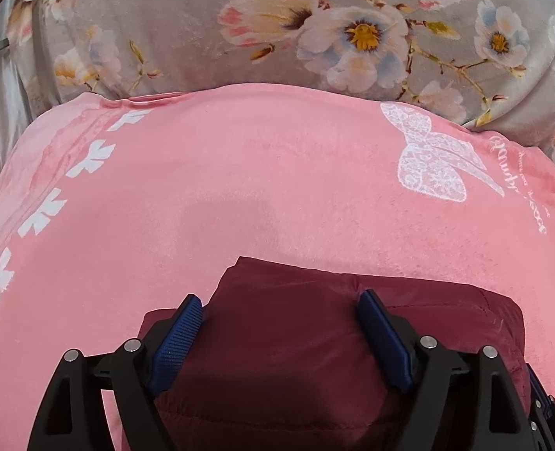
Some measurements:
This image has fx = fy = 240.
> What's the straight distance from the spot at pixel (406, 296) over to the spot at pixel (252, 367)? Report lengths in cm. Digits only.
10.9
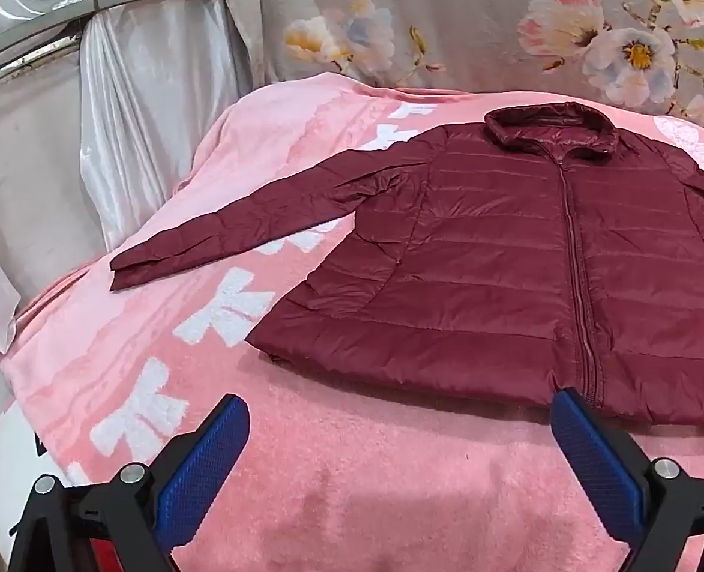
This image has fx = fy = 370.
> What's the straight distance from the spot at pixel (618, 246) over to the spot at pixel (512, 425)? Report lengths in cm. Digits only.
22.4
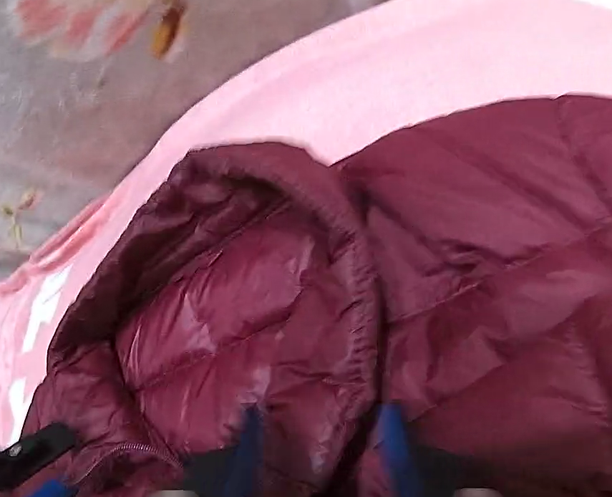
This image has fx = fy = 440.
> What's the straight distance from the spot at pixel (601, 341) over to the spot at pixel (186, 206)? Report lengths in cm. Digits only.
18.9
